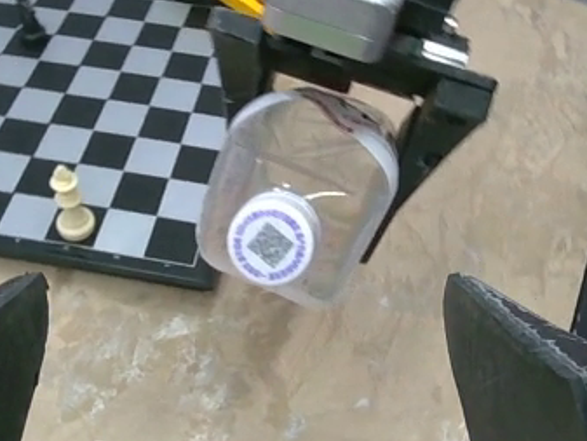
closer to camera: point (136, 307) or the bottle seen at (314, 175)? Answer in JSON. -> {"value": "bottle seen at (314, 175)"}
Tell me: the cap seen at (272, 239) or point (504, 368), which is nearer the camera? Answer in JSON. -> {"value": "point (504, 368)"}
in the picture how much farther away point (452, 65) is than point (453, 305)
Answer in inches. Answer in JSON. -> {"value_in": 4.5}
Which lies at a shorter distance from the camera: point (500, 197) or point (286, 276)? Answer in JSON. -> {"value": "point (286, 276)"}
